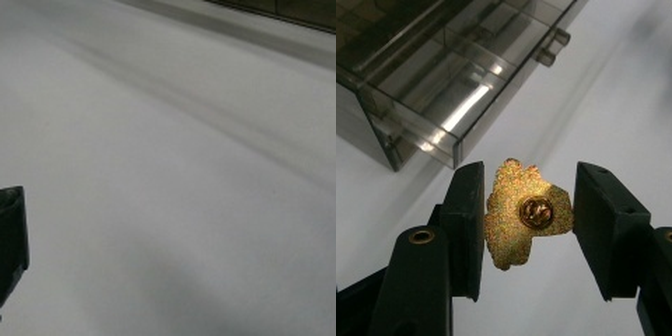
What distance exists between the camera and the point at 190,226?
0.17 meters

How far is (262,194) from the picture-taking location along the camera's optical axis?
168 mm

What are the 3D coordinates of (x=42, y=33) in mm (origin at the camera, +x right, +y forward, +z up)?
(-112, 317, 120)

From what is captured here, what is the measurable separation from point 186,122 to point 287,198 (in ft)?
0.24

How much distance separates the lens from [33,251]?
18.3cm

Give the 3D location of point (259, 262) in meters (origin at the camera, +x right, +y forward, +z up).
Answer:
(0.038, 0.150, -0.040)

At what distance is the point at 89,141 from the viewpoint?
0.22 meters

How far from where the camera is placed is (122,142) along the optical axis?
0.21 metres

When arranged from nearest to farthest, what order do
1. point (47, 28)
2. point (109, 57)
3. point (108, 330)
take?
point (108, 330), point (109, 57), point (47, 28)

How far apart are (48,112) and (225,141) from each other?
0.420 feet

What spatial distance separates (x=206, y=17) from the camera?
0.27 meters

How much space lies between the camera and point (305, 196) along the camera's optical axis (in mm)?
162

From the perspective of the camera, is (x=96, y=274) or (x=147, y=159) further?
(x=147, y=159)

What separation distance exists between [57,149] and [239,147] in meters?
0.11

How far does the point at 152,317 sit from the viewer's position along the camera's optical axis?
5.85 inches

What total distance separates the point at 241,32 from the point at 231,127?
3.37 inches

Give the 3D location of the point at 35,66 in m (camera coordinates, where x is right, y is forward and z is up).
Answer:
(-0.107, 0.288, 0.082)

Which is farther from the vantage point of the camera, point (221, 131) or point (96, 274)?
point (221, 131)

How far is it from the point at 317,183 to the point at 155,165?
0.08 meters

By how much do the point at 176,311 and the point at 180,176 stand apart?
6.8 centimetres

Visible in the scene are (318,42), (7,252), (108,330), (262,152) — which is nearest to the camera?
(7,252)

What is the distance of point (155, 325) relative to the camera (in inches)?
5.75

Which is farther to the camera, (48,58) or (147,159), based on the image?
(48,58)
